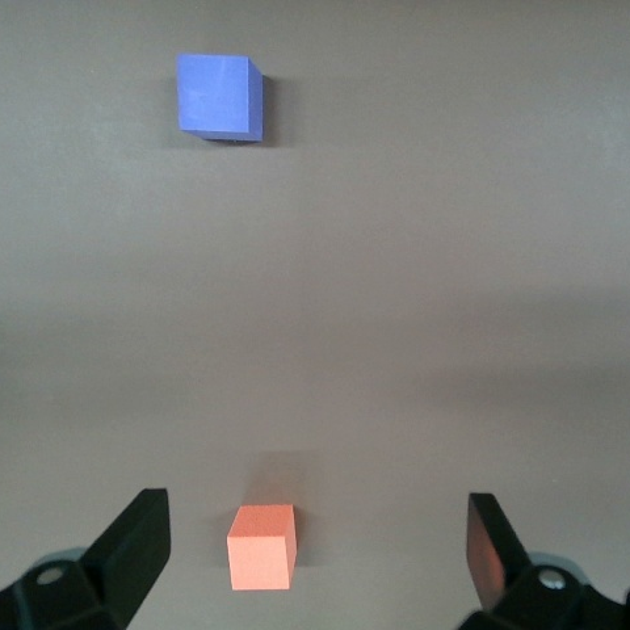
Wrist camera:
[request] If someone blew on the sky-blue block seen at (219, 85) from the side facing away from the middle of the photo, which way would it drift in the image, right or left?
[reply] Right.
[request] Would turning the camera left reduce the error in centring the sky-blue block seen at (219, 85)?
[reply] Yes.
[request] If you crop this photo from the bottom edge upward, is the orange block seen at (261, 537) the last of the two to be cut away, compared with the sky-blue block seen at (219, 85)?
[reply] No.
